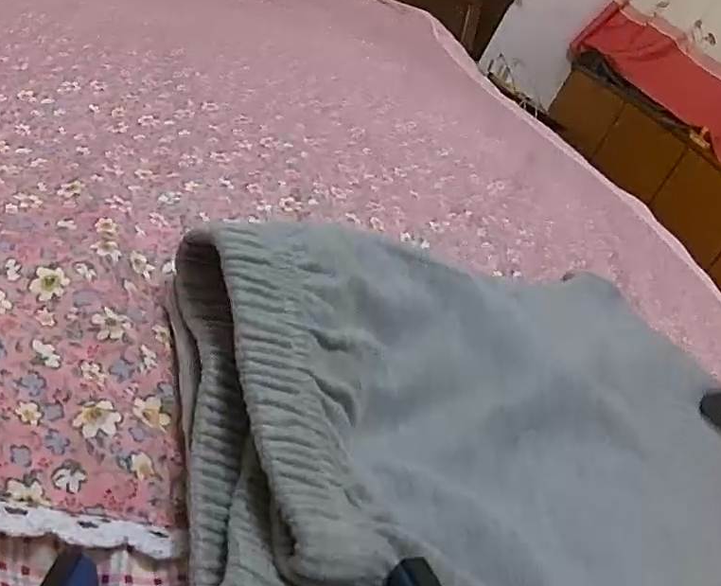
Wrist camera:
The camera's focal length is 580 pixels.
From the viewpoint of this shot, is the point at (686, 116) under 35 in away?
No.
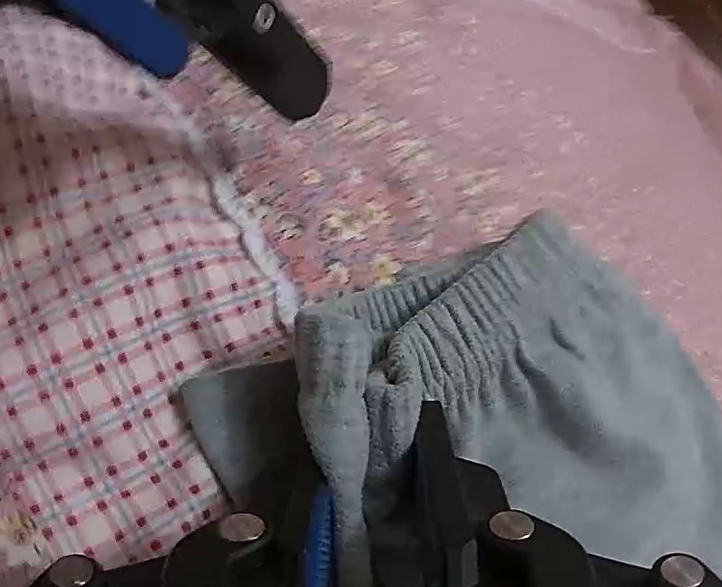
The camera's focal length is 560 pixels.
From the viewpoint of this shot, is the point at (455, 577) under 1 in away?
No.
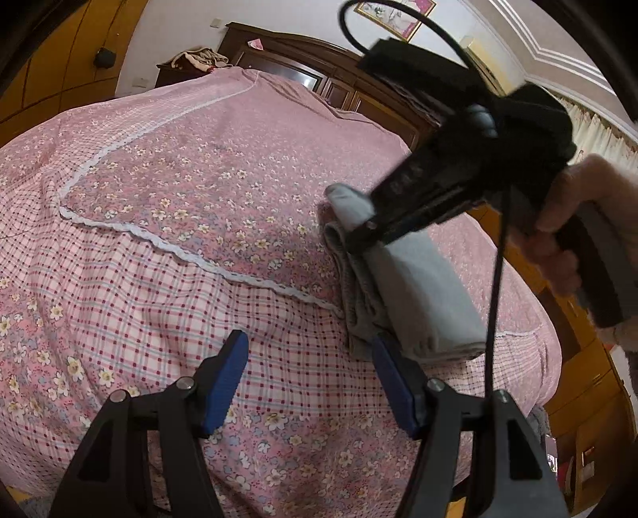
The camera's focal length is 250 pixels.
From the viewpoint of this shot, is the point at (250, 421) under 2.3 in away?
No.
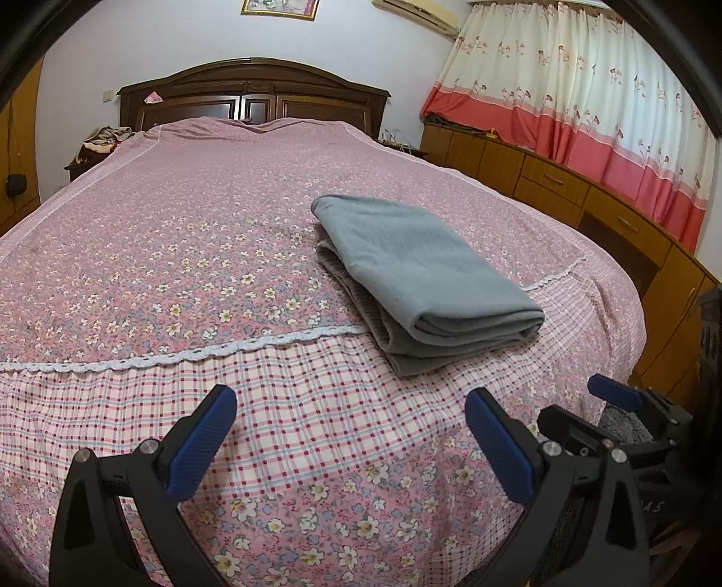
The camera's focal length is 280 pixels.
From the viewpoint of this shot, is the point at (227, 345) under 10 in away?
Yes.
